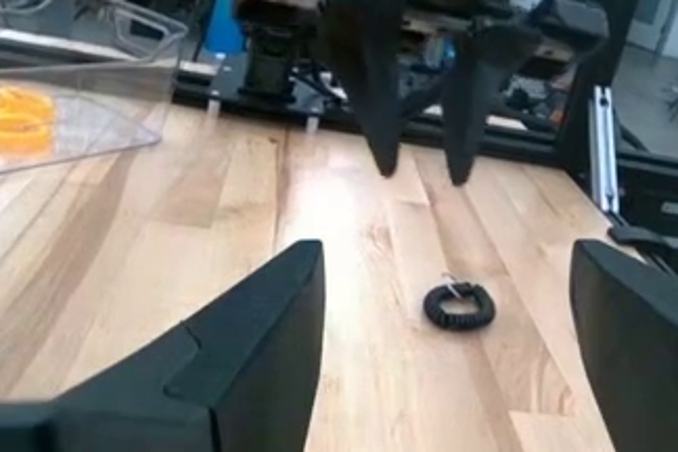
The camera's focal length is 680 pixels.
**Which way and how far, on each of its three axes, should the hand travel to reach the black spring keychain in m? Reply in plain English.**
0.036 m to the right, 0.197 m down and 0.322 m forward in the gripper frame.

